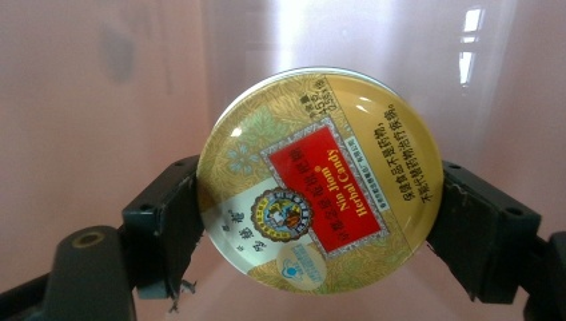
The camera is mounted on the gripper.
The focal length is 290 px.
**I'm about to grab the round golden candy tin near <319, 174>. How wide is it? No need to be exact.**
The estimated width of the round golden candy tin near <319, 174> is 3 in.

